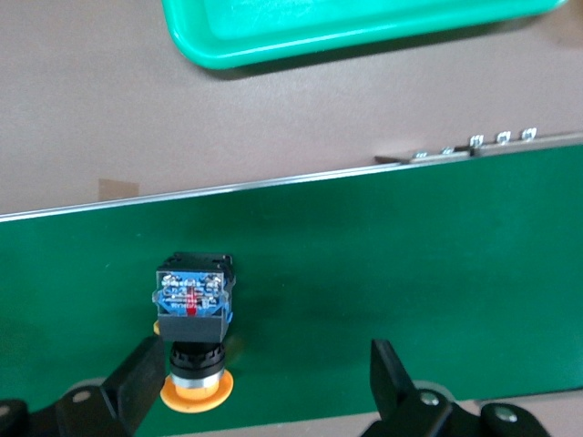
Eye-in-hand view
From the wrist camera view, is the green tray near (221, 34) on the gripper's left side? Yes
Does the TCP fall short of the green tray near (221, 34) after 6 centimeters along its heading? Yes
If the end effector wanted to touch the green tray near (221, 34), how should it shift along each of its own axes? 3.6 centimeters left / 17.3 centimeters up / 8.8 centimeters forward
